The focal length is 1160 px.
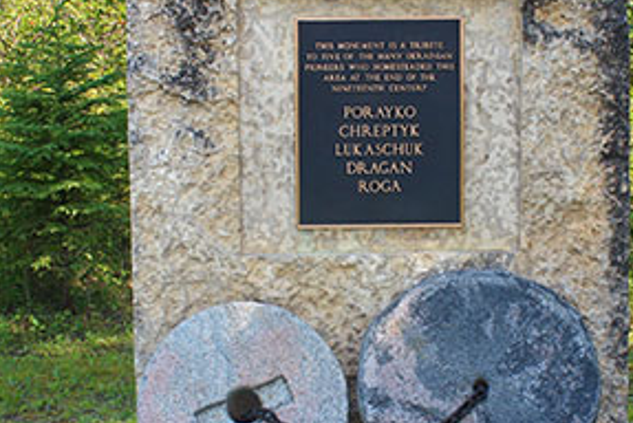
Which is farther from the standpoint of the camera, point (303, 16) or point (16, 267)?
point (16, 267)

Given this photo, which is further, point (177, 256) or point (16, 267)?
point (16, 267)

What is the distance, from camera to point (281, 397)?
4.01m

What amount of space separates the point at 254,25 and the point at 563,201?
1289 millimetres

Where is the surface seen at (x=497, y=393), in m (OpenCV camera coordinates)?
(0.61, 0.62, 3.90)

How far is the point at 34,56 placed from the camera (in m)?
8.62

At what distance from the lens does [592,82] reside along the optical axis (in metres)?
4.19

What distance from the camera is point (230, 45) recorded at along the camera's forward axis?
422 cm

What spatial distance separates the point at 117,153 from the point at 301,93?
4.44 metres

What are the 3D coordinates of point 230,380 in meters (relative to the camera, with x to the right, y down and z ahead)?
(-0.29, 0.58, 3.99)

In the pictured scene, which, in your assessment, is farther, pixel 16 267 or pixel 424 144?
pixel 16 267

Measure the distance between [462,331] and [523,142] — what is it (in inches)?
30.1

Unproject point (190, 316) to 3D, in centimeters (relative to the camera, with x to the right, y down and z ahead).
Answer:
(-45, 38, 418)

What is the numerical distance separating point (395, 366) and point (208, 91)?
1197 millimetres

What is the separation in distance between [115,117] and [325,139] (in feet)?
14.5

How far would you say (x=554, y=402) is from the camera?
389cm

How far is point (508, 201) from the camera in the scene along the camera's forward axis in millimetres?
4246

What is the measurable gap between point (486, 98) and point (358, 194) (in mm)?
585

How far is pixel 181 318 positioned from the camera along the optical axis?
424 centimetres

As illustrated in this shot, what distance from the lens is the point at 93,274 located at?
341 inches

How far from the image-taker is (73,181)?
800 cm
